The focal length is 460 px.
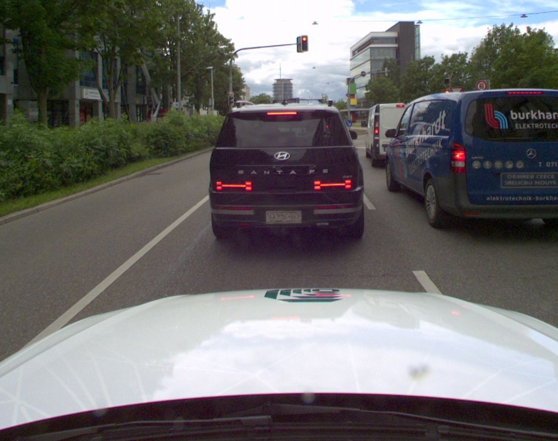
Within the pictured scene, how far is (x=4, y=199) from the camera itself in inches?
305

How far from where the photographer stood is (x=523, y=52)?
133 feet

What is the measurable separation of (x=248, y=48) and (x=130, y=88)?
18.7 m

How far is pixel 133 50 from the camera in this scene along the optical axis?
26.8 m

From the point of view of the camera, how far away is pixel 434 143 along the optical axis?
6032 mm

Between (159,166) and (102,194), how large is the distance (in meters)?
5.44

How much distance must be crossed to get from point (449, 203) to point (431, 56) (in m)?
63.6

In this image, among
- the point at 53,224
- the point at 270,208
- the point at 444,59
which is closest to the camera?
the point at 270,208

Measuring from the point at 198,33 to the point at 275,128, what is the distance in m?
39.3

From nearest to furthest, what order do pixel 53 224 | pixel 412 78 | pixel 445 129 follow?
pixel 445 129, pixel 53 224, pixel 412 78

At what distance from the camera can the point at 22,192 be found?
9.78 metres

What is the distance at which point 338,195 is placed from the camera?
5091 mm

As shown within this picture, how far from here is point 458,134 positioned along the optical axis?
5.41m

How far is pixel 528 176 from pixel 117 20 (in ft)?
87.8

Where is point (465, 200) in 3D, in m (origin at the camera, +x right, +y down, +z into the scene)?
(2.23, -0.24, 5.49)

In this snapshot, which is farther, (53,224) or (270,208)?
(53,224)

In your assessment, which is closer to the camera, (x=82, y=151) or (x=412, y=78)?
(x=82, y=151)

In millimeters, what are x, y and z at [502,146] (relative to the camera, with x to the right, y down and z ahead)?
(2676, -862, 5322)

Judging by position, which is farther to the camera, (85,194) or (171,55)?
(171,55)

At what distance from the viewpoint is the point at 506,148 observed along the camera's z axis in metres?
5.32

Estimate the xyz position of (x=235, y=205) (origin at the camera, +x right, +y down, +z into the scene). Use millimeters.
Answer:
(-476, -178, 5166)

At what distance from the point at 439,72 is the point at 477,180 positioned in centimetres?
5896

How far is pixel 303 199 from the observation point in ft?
16.6
